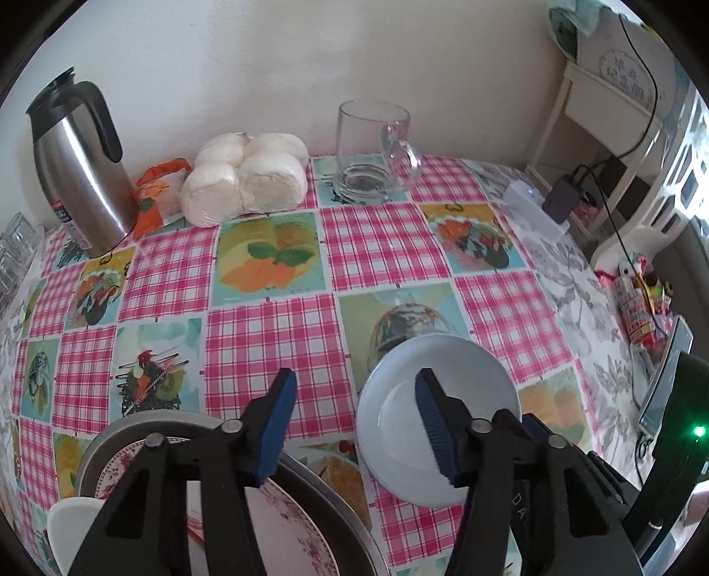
how far past pixel (263, 409) is pixel (300, 291), depth-wise
The distance from the camera to pixel (300, 291) exceeds that to pixel (263, 409) by 17.3 cm.
What's the camera depth reading for pixel (536, 404)?
By my estimate, pixel (536, 404) is 20.8 cm from the camera.
Need to know the nearer one: pixel (496, 490) or pixel (546, 354).
Of pixel (496, 490) and pixel (546, 354), the one in front from the camera's view is pixel (496, 490).
Going by depth from the camera, is pixel (223, 442) the nearer one relative to pixel (123, 348)?
Yep
Q: distance between pixel (546, 354) and pixel (263, 409)?
Pixel (546, 354) and pixel (263, 409) are 28.4 cm apart.
